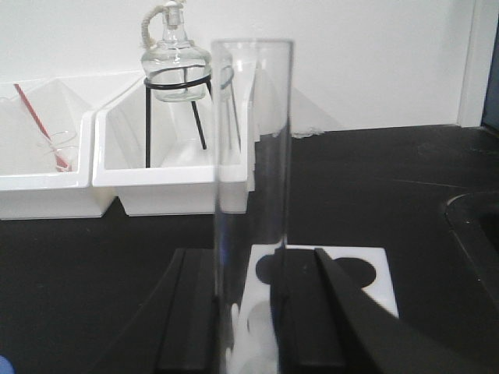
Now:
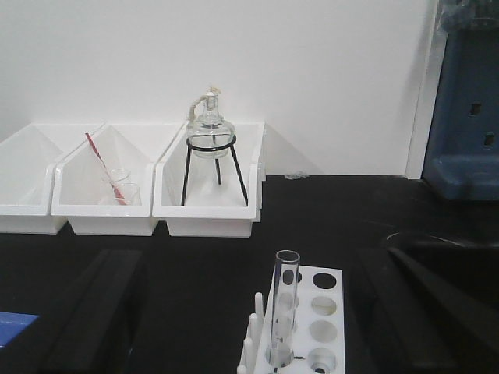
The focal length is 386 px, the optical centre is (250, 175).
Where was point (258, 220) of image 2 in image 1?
[252, 187]
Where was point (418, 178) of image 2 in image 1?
[477, 124]
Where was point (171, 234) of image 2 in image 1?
[128, 213]
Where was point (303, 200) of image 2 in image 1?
[318, 161]
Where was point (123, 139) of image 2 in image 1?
[76, 96]
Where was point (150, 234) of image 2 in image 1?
[98, 215]
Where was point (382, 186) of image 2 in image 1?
[427, 138]
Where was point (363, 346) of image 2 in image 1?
out of view
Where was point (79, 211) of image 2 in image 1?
out of view
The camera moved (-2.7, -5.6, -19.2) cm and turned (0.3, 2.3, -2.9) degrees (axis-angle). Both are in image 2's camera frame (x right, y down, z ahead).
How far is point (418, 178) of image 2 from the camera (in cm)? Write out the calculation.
Same point in image 1: (477, 124)
Lens distortion: small
Corrected for the turn = (477, 124) rotated by (-0.3, -2.3, 2.9) degrees = (459, 138)
Disparity in x = 459 - 418 = 41 px
Pixels from centre = 459 - 250 = 209 px
Depth = (focal length · move right - pixels from centre · move ahead) / disparity = (386 · (-2.7) - 209 · (-19.2)) / 41 = (-1042.2 - (-4012.8)) / 41 = 2970.6 / 41 = 72.5 cm
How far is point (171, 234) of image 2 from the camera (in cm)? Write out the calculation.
Same point in image 1: (128, 213)
Lens distortion: small
Corrected for the turn = (128, 213) rotated by (-0.3, -2.3, 2.9) degrees = (109, 209)
Disparity in x = 109 - 171 = -62 px
Pixels from centre = 109 - 250 = -141 px
Depth = (focal length · move right - pixels from centre · move ahead) / disparity = (386 · (-2.7) - (-141) · (-19.2)) / (-62) = (-1042.2 - 2707.2) / (-62) = -3749.4 / (-62) = 60.5 cm
